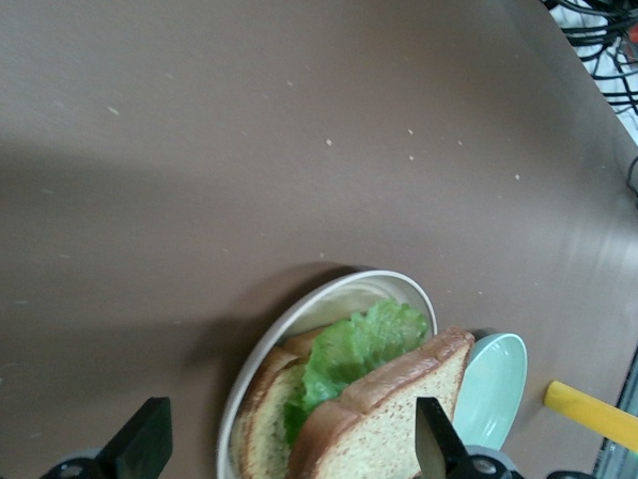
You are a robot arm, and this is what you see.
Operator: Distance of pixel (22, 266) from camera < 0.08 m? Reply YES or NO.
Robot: NO
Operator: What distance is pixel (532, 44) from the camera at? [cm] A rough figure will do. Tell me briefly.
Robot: Measured from the camera, pixel (532, 44) is 39 cm away.
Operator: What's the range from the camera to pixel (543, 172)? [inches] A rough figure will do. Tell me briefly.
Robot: Relative to the camera, pixel (543, 172) sits at a depth of 19 in.
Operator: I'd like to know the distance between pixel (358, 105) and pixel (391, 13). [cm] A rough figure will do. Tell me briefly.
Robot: The distance from pixel (358, 105) to pixel (391, 13) is 6 cm.
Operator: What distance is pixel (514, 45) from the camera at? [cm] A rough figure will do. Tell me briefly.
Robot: The z-distance from the camera to pixel (514, 45) is 37 cm.
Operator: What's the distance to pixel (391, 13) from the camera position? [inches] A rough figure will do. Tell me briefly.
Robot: The distance from the camera to pixel (391, 13) is 10 in.
